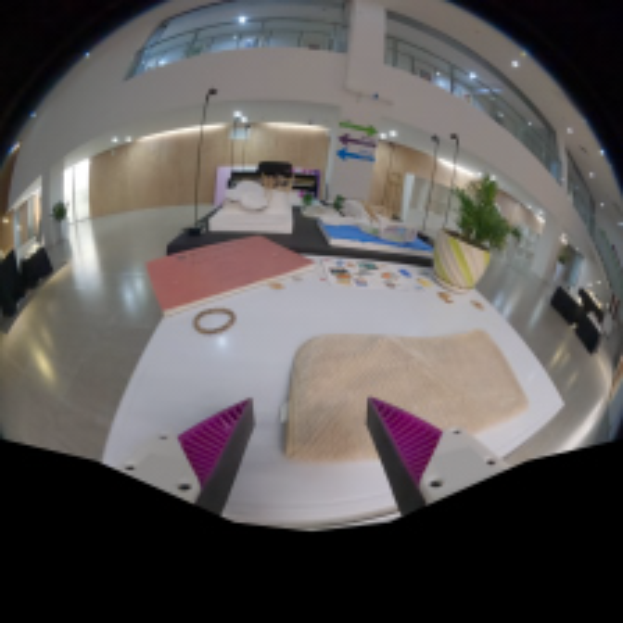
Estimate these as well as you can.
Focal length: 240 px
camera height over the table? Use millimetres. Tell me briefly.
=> The lens's height over the table is 247 mm.
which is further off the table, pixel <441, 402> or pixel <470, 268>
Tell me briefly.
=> Of pixel <441, 402> and pixel <470, 268>, pixel <470, 268> is higher.
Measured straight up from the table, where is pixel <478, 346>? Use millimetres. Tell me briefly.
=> Pixel <478, 346> is 26 mm above the table.
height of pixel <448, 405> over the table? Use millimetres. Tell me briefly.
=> Relative to the table, the height of pixel <448, 405> is 17 mm.
